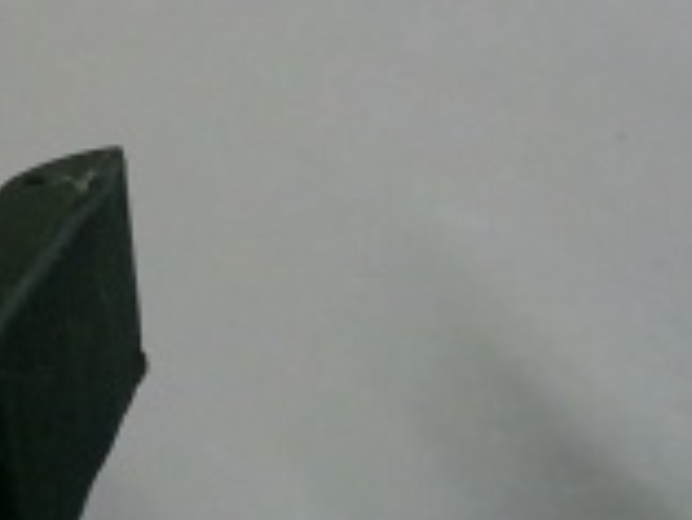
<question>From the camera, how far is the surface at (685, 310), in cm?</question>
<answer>about 15.3 cm</answer>
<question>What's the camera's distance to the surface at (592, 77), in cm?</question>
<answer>about 18.5 cm</answer>
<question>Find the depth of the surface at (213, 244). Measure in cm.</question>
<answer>about 18.2 cm</answer>
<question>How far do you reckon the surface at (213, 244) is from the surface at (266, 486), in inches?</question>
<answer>about 2.0 in</answer>
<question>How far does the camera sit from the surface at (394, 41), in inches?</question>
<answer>about 8.0 in</answer>
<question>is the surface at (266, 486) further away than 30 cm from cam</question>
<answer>no</answer>
